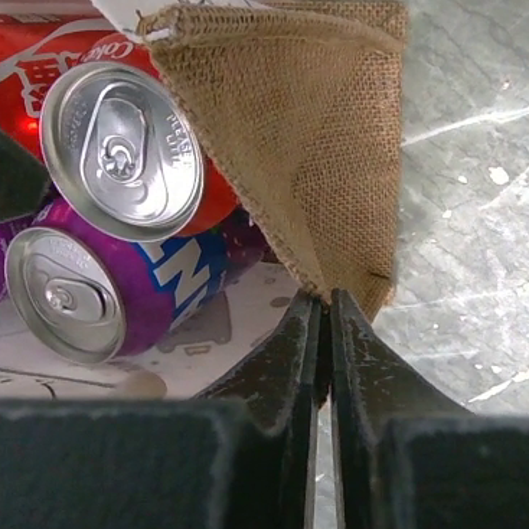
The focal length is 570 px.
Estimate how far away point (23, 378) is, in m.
0.204
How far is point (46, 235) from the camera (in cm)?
19.0
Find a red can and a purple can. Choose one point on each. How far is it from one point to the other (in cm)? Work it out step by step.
Red can: at (126, 159), depth: about 16.4 cm
Purple can: at (100, 299), depth: about 19.2 cm
Gap in the image plane: about 4.8 cm
Depth gap = 19.2 - 16.4 = 2.8 cm
Distance = sqrt(gap in the image plane^2 + depth gap^2) = sqrt(4.8^2 + 2.8^2) = 5.6 cm
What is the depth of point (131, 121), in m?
0.160
